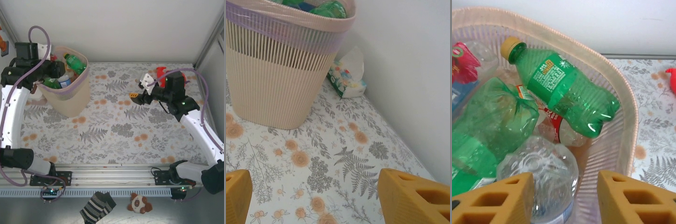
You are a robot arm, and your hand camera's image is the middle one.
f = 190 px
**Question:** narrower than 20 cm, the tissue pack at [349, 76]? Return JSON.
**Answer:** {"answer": true}

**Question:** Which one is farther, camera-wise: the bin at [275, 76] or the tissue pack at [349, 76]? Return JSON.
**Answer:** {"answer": "tissue pack"}

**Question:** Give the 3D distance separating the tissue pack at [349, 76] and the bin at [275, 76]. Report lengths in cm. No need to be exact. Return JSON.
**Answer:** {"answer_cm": 35}

